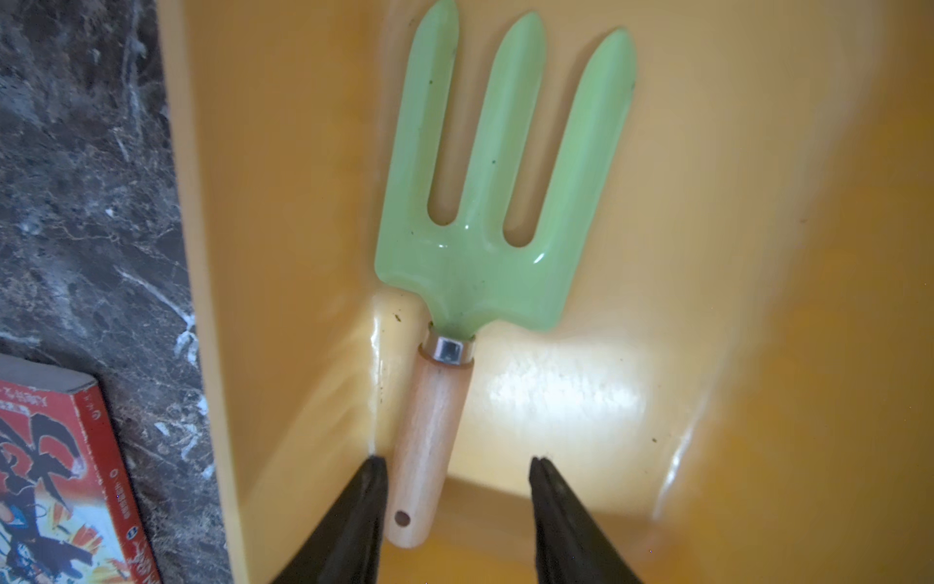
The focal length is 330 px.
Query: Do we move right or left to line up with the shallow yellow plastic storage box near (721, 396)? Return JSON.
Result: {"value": "right"}
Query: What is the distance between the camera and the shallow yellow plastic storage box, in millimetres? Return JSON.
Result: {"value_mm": 120}
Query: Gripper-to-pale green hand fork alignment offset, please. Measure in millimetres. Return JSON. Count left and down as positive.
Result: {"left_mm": -9, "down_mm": -36}
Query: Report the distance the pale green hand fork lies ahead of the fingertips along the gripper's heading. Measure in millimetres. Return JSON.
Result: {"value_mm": 48}
